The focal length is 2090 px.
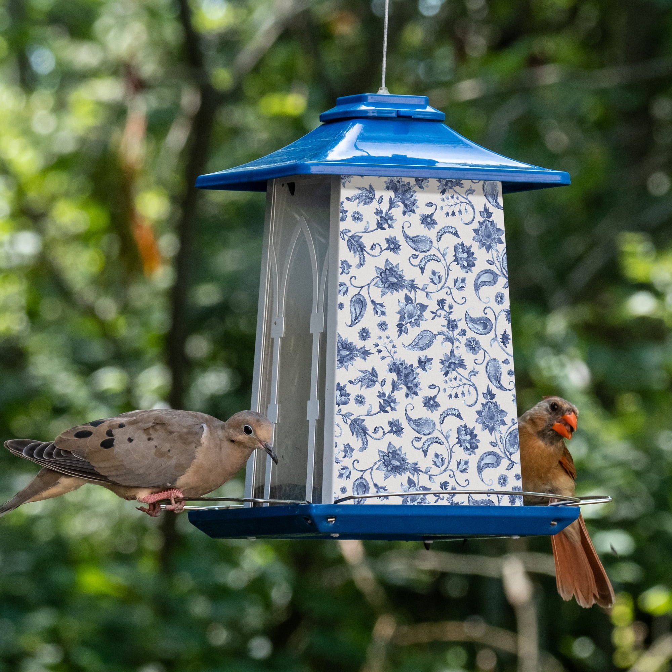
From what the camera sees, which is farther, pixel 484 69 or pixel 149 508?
pixel 484 69

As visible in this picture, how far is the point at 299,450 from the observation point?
7418mm

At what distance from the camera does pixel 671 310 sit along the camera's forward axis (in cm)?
1461

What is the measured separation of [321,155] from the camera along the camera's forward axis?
671cm

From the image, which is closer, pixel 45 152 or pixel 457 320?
pixel 457 320

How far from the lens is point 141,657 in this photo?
15719 mm

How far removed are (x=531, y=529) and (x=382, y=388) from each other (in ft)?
2.28

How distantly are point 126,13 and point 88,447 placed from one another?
1186cm

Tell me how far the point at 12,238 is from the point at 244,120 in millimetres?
2596

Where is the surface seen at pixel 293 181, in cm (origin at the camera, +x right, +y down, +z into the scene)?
(-16, -58, 789)

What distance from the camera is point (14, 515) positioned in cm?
1909

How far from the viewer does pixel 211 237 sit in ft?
62.8

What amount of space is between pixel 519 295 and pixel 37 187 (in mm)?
4764

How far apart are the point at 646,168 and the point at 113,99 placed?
16.3 ft

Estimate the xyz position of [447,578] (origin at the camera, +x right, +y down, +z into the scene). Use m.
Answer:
(1.06, 2.32, 19.98)

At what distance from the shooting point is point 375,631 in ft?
59.1

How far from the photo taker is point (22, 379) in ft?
59.0

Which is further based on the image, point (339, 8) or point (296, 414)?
point (339, 8)

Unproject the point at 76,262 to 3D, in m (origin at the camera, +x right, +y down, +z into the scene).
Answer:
(-2.68, -0.76, 21.56)

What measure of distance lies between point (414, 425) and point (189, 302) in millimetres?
10733

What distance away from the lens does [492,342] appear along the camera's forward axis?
7121 mm
